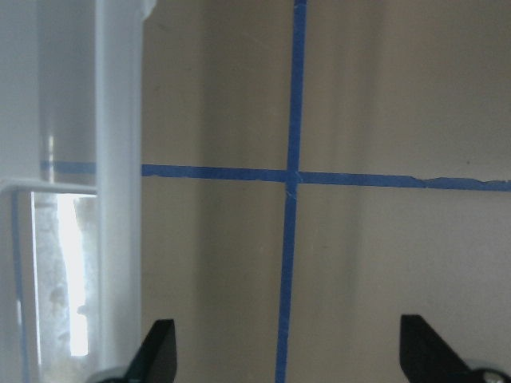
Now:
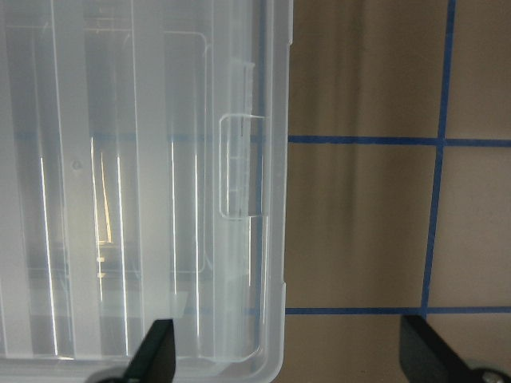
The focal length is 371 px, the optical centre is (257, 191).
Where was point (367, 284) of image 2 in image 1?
out of view
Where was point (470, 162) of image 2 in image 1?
[380, 214]
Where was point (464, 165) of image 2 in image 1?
[370, 219]
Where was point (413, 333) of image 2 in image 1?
on the gripper
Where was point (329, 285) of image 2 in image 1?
out of view
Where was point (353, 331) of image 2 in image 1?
out of view
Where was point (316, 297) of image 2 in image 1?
out of view
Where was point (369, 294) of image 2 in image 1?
out of view
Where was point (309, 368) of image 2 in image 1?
out of view
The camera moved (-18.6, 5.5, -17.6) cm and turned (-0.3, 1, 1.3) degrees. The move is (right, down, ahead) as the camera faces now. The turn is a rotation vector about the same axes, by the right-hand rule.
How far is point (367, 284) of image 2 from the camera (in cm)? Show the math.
Same point in image 1: out of view, so can't triangulate
Estimated depth ≈ 52.1 cm
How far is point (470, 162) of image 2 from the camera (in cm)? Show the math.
Same point in image 1: (380, 214)
Lens distortion: small
Corrected for the turn = (380, 214) rotated by (0.3, -1, -1.3) degrees = (373, 209)
Parallax in x = 373 - 470 = -97 px
Pixels from centre = 373 - 257 = 116 px
Depth = (focal length * move right - pixels from centre * move ahead) / parallax = (371 * (-18.6) - 116 * (-17.6)) / (-97) = (-6900.6 - (-2041.6)) / (-97) = -4859 / (-97) = 50.1 cm
